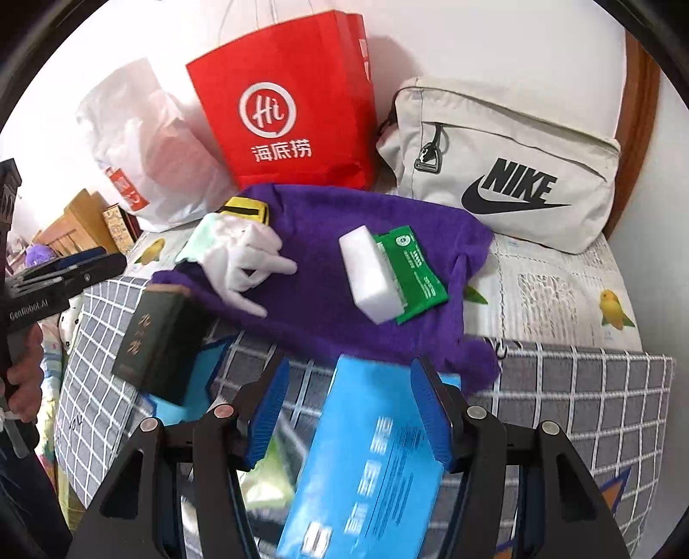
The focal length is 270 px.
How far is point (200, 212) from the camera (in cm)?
38.7
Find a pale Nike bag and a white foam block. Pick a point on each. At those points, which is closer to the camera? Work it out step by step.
Pale Nike bag: pixel (486, 150), depth ≈ 23.8 cm
White foam block: pixel (371, 282), depth ≈ 21.3 cm
Compare the depths: 21.3 < 23.8
Closer: white foam block
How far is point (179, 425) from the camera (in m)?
0.067
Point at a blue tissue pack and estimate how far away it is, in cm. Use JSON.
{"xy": [369, 482], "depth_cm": 12.7}
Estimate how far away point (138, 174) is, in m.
0.277
